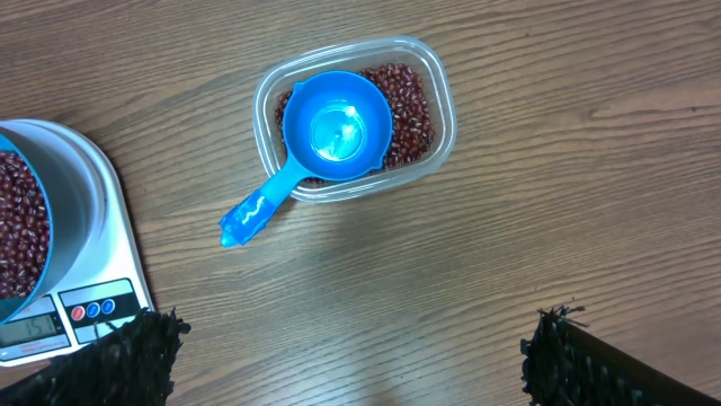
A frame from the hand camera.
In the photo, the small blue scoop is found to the left of the gripper.
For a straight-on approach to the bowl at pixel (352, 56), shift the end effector 0.6 cm to the left and 5.4 cm up.
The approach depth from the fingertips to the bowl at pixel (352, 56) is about 24.9 cm.
